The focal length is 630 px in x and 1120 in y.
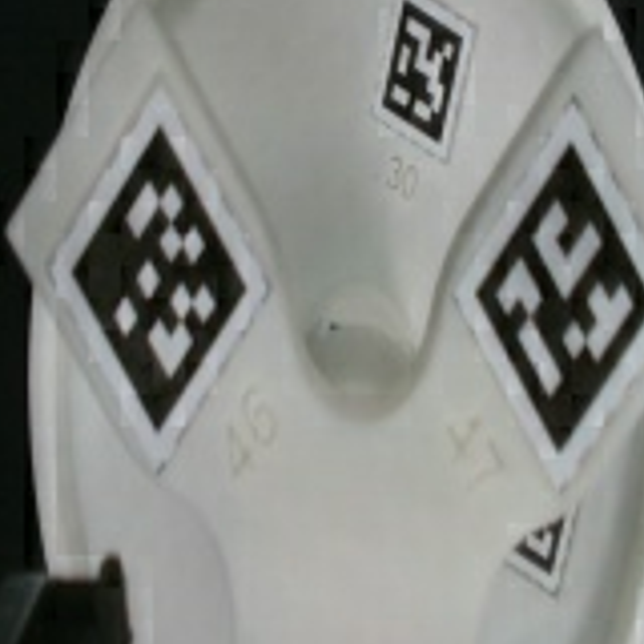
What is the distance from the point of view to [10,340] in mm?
218

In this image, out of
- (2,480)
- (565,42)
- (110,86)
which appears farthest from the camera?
(2,480)

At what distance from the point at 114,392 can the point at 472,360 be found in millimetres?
56

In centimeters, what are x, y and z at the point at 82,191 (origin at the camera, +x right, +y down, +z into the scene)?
(-3.7, -1.1, 9.9)

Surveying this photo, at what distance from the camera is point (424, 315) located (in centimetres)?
20.6

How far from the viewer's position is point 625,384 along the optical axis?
9.7 centimetres

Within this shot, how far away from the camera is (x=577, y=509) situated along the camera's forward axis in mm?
206

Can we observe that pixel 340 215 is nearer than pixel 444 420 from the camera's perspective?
No

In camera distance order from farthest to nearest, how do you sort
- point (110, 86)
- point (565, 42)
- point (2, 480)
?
1. point (2, 480)
2. point (565, 42)
3. point (110, 86)

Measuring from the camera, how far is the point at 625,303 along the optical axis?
0.315 feet

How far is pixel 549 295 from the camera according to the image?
0.097 meters

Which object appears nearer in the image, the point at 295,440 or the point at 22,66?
the point at 295,440

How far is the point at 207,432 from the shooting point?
0.332 ft

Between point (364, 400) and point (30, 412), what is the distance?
0.145m

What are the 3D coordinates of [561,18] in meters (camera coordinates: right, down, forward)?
(0.073, -0.052, 0.191)

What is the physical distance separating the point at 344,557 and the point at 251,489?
0.052 feet

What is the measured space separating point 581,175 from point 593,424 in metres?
0.022

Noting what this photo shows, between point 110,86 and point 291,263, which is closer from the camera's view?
point 110,86

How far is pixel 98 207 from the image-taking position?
100 millimetres

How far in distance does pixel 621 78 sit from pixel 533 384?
0.029 metres

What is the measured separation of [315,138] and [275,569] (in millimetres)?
115

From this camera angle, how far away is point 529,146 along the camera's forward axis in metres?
0.095

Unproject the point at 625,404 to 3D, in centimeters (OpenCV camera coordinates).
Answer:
(4.7, 0.7, 9.7)
